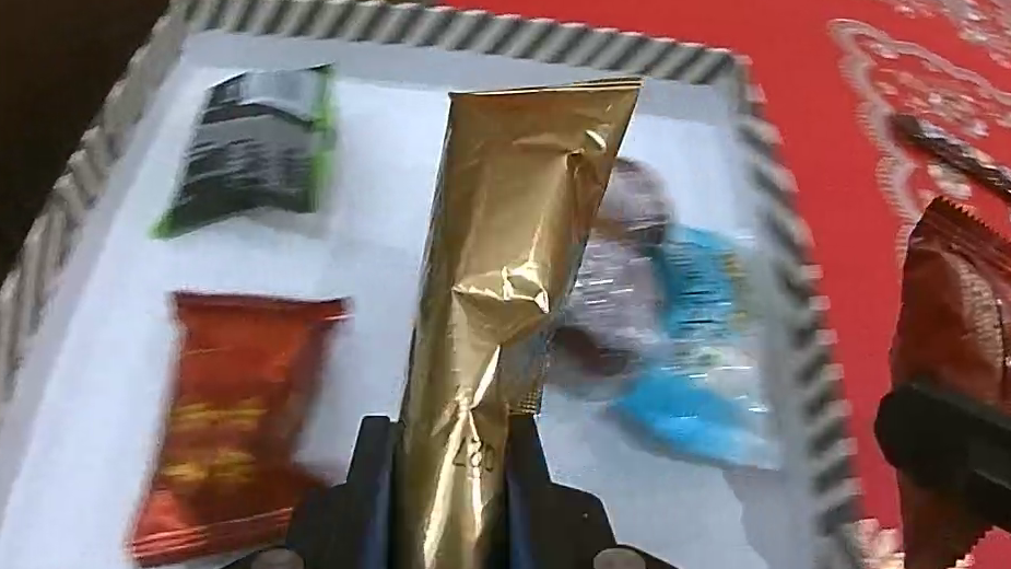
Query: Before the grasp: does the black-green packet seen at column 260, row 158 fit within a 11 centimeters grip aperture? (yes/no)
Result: yes
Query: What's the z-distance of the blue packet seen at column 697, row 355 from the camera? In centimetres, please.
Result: 17.3
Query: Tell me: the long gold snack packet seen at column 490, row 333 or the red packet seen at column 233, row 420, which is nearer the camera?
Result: long gold snack packet
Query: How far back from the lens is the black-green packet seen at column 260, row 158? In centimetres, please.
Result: 19.9
